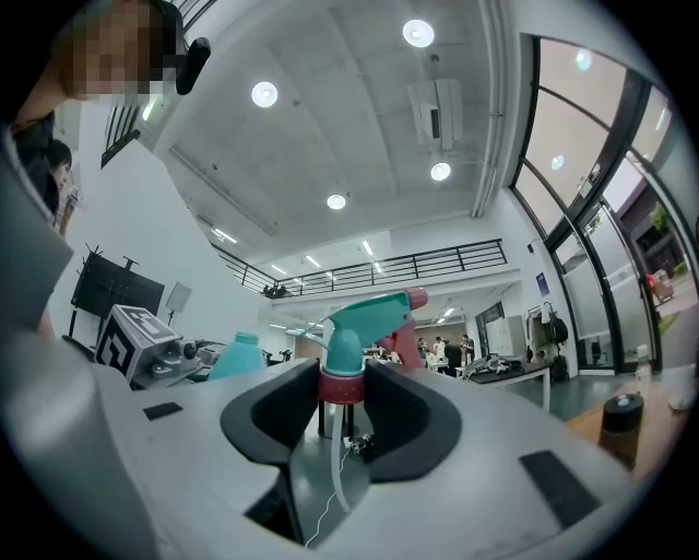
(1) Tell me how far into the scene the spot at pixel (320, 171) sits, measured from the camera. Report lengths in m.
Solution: 3.73 m
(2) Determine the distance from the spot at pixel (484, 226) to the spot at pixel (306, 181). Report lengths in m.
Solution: 4.89 m
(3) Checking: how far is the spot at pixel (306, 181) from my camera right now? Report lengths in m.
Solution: 3.93 m
